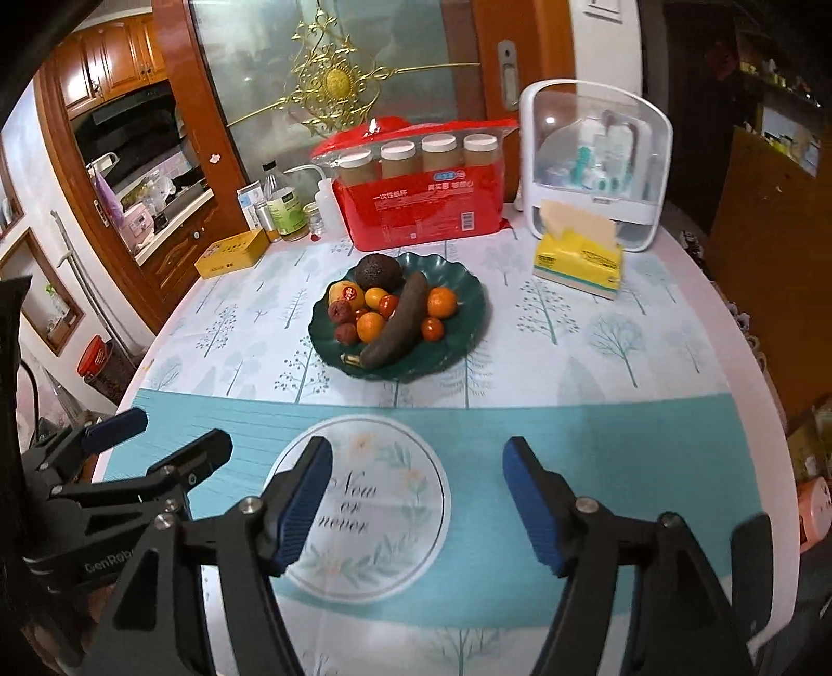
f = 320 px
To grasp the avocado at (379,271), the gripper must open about 6.8 centimetres.
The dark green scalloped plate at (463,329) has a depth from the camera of 38.9 centimetres.
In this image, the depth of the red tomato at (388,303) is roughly 40.8 centimetres.
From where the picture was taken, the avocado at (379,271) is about 43.6 centimetres away.
